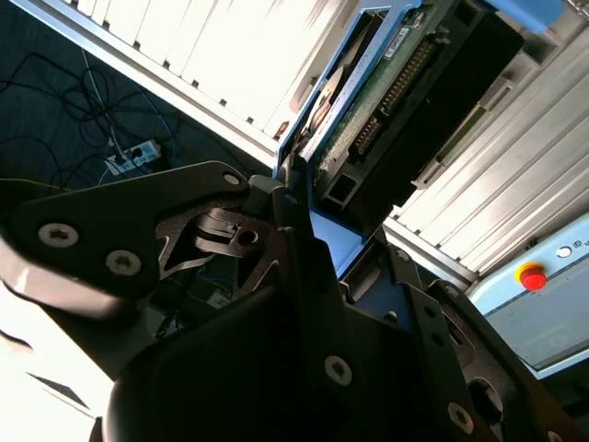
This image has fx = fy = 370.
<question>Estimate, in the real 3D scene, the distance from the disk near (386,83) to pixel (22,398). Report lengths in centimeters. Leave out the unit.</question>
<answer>39.7</answer>
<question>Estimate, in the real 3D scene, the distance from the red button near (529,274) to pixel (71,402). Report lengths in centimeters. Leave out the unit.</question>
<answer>54.2</answer>
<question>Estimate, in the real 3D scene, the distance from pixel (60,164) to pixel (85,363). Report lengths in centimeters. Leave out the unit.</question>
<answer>166.3</answer>
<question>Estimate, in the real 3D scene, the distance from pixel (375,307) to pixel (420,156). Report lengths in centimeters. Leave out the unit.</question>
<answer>5.5</answer>
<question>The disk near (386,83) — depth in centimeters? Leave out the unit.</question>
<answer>12.6</answer>
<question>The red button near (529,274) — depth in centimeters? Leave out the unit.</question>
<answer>47.7</answer>
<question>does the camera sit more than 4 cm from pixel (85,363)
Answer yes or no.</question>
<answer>yes</answer>
